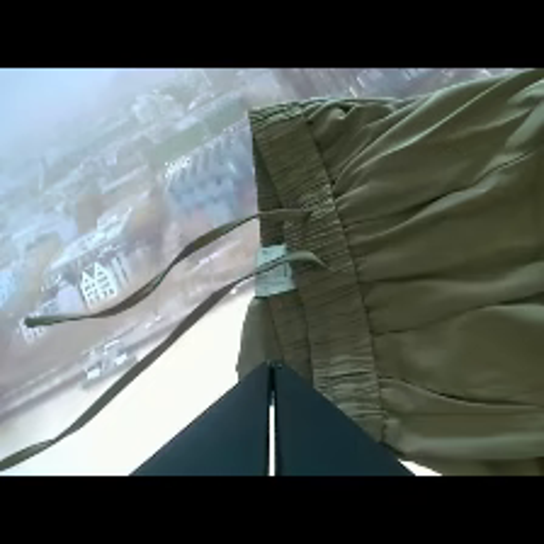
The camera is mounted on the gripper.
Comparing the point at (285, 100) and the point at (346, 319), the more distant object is the point at (285, 100).
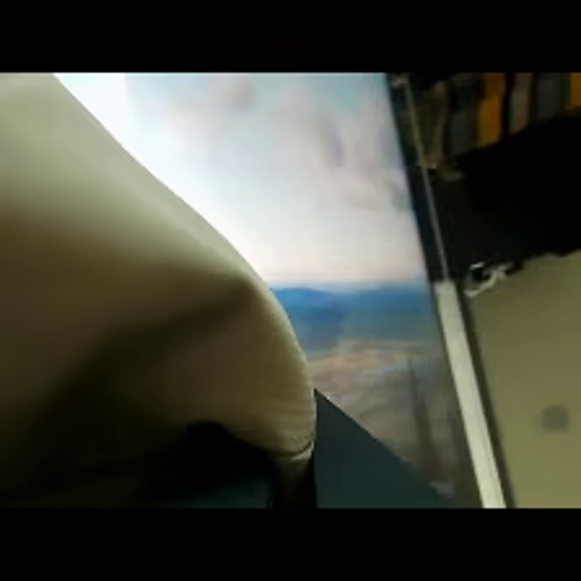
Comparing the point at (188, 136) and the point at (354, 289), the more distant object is the point at (354, 289).
